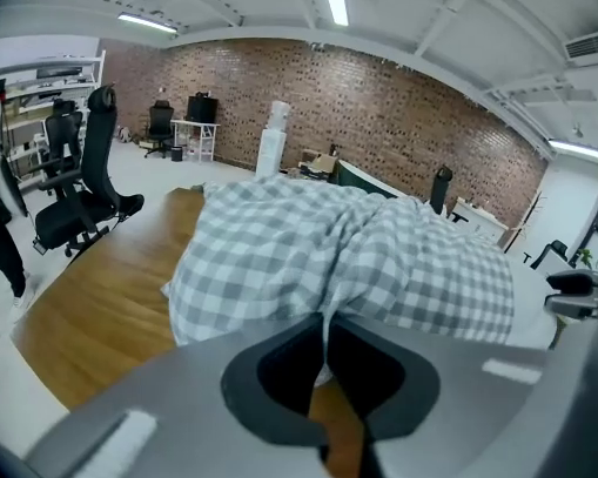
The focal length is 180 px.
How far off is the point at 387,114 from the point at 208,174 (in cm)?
311.3

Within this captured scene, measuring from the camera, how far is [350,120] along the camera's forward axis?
2.500 meters

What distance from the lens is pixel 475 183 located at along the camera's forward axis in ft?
7.620

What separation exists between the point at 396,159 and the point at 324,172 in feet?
4.245

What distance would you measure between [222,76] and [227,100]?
511 mm

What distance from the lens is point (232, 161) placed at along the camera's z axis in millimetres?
3349

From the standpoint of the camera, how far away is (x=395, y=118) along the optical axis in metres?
2.283

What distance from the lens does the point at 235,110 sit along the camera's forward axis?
112.61 inches

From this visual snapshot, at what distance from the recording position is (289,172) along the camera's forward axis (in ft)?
9.235

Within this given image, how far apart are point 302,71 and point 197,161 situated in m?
2.522

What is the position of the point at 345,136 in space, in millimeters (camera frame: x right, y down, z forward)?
(755, -1720, 2649)

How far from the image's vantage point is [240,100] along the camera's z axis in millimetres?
2748

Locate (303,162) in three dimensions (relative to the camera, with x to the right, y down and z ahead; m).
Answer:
(0.057, -1.215, 2.696)

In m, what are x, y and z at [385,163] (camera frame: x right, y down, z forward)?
(1.471, -1.297, 2.676)

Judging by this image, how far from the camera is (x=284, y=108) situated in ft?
7.880

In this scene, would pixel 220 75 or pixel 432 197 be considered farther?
pixel 220 75

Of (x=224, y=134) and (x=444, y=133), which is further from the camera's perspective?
(x=224, y=134)

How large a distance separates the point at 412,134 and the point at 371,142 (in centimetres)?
73.2

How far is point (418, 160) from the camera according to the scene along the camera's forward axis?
248.1cm

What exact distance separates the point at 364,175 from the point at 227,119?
280.6 cm

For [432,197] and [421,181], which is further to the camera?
[421,181]
